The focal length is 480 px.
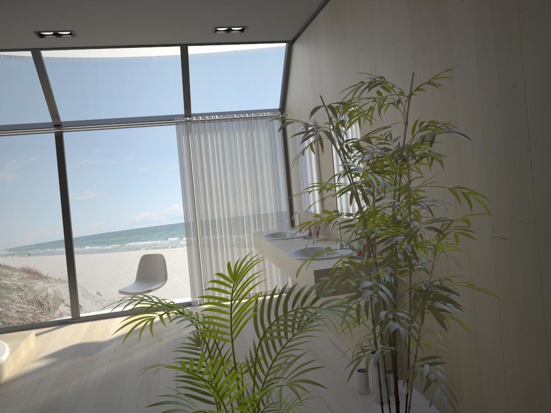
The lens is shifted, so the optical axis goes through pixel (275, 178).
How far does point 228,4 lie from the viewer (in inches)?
147

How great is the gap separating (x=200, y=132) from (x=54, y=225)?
10871mm

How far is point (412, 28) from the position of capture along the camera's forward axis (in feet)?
8.41

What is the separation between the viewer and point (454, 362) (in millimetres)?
2445

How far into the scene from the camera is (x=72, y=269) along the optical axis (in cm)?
510

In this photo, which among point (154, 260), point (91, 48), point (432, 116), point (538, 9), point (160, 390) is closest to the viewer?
point (538, 9)

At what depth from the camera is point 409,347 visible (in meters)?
1.86

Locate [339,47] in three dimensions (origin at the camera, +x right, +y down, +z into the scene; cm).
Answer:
(49, -100, 364)

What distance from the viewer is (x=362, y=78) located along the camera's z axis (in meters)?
3.27

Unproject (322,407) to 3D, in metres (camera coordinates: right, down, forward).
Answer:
(0.27, 1.35, 2.80)

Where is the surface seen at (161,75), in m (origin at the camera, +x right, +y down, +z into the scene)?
(-3.68, -3.29, 15.32)

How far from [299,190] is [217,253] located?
3.77 feet

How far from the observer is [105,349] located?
4156 millimetres

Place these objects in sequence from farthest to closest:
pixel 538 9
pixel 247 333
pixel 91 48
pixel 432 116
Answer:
pixel 91 48
pixel 247 333
pixel 432 116
pixel 538 9

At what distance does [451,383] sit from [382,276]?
0.50 meters

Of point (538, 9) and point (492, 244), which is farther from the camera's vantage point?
point (492, 244)

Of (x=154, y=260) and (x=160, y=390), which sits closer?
(x=160, y=390)

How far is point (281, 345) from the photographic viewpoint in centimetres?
179

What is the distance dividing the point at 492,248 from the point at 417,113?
0.86m

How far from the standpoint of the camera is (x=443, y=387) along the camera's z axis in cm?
258

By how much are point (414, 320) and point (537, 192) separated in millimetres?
698

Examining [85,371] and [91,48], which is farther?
[91,48]

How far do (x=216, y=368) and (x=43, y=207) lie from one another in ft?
46.7
